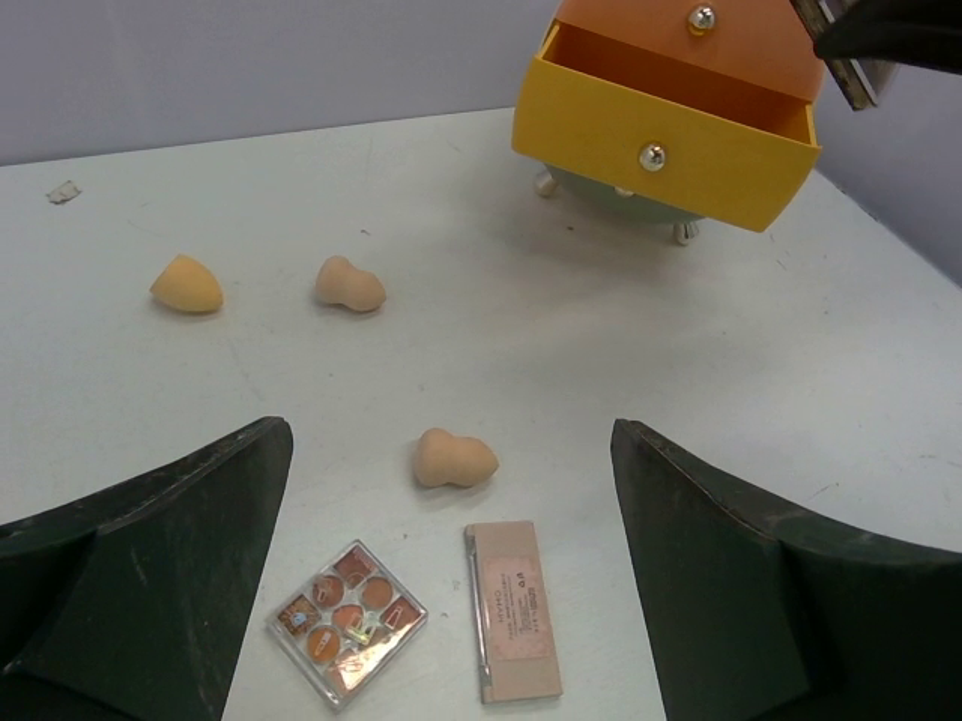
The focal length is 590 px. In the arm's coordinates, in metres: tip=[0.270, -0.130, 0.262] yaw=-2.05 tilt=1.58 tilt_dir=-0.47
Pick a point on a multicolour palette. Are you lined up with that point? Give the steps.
Multicolour palette: at (352, 616)
Spot straight below the gripper: (391, 666)
Gap right in the picture ≈ -0.025 m
Gap up in the picture ≈ 0.025 m
Picture right, in the arm's axes = (cos(yaw), sin(yaw)) = (cos(-2.05), sin(-2.05)) = (-0.461, -0.887)
Picture up, in the arm's axes = (-sin(yaw), cos(yaw)) = (0.887, -0.461)
Move = gap right · picture right + gap up · picture up = -0.025 · (-0.461, -0.887) + 0.025 · (0.887, -0.461) = (0.034, 0.011) m
New position = tip + move = (0.270, -0.130) + (0.034, 0.011) = (0.304, -0.119) m
Length of the move = √(0.034² + 0.011²) = 0.036 m
Lined up (within 0.02 m)? 0.036 ≥ 0.02, so no
